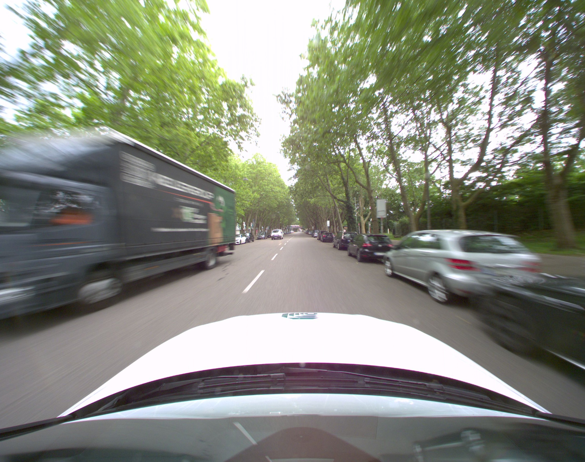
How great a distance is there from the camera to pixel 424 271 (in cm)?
526

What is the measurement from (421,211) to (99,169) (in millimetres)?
27726

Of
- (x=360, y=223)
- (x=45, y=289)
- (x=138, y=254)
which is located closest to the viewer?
(x=45, y=289)

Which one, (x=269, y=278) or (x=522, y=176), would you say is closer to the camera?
(x=269, y=278)

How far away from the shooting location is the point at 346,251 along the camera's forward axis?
16.4 m

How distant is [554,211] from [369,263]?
16439 mm

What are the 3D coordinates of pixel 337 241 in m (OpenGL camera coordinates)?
(3.48, -1.00, -18.39)

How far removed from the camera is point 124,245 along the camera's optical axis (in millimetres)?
5082

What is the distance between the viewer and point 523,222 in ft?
58.0

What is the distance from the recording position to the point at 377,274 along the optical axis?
7658 mm

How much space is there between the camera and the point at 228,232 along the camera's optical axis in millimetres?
11070

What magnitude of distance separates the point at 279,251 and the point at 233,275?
29.0ft

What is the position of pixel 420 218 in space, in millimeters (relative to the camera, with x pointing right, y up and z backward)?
(16056, 1397, -28365)

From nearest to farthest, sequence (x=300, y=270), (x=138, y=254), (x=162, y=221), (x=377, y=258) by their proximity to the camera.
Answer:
(x=138, y=254)
(x=162, y=221)
(x=300, y=270)
(x=377, y=258)

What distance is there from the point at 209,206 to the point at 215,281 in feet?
12.2

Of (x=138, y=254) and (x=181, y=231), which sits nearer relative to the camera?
(x=138, y=254)

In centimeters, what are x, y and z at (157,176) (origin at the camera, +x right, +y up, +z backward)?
(-389, 147, -613)

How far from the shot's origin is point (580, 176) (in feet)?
58.1

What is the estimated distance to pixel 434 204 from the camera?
80.8 feet

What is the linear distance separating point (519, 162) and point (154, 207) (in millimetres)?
29195

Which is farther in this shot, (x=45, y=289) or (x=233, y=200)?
(x=233, y=200)

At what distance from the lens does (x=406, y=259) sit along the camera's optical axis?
20.3 feet

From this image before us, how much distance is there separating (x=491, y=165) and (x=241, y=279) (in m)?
22.2
